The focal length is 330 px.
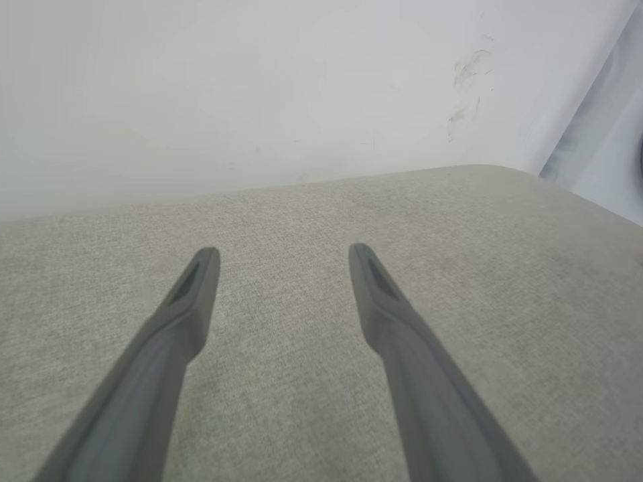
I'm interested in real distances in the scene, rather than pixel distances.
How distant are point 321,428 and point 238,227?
157mm

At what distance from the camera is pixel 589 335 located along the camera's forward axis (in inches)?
8.52

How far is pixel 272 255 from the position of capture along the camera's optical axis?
0.228 metres

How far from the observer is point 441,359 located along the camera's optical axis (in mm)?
68

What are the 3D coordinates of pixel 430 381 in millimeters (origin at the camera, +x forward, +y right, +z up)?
(64, 21, -27)

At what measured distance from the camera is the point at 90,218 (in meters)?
0.240

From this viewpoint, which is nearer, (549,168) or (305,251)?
(305,251)

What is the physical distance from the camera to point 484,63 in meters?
0.640

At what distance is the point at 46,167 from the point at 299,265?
365 mm

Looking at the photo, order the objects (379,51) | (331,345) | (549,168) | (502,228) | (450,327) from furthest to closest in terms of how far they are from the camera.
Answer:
(549,168) > (379,51) > (502,228) > (450,327) > (331,345)

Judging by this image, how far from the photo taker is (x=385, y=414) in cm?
14.9

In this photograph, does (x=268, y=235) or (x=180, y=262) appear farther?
(x=268, y=235)

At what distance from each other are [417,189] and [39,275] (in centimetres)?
35.2

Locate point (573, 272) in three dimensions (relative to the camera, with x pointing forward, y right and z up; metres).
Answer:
(0.276, 0.205, -0.025)

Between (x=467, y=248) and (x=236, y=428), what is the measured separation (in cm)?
22.3

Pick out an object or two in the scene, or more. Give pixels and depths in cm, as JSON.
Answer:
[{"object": "white wall", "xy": [174, 100], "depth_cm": 40.0}]

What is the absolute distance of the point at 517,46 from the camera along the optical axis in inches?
25.89

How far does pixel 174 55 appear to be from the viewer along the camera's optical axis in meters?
0.373
